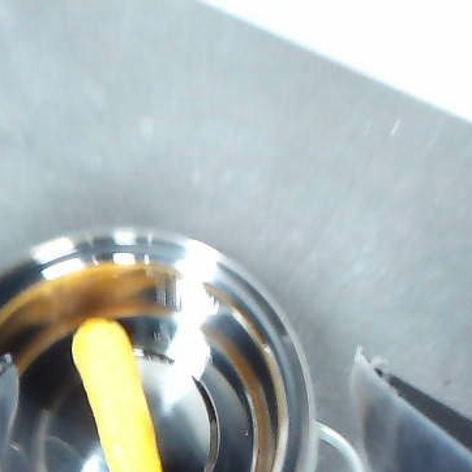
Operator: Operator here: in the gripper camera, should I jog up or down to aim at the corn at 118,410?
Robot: down
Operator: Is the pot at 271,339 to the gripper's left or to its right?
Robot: right
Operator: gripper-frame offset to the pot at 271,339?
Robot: right by 4.8 cm, down by 11.3 cm, forward by 22.8 cm
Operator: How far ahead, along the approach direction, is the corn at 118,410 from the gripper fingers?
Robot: 22.3 cm
